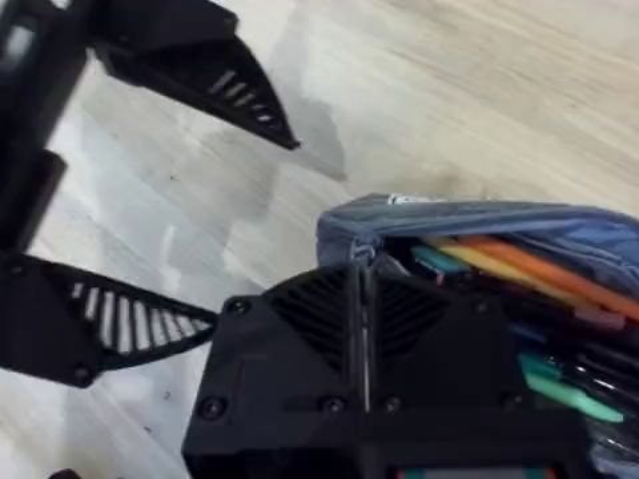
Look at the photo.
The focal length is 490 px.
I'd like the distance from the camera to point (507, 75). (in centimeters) Roughly 31.1cm from the viewpoint.
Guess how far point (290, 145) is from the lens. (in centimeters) Point (290, 145) sits about 26.0cm away.
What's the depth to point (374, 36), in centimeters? 34.6cm.
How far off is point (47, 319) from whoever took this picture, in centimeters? Its depth is about 19.6cm.
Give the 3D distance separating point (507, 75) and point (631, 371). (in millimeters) roughly 194mm
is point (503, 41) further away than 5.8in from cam yes
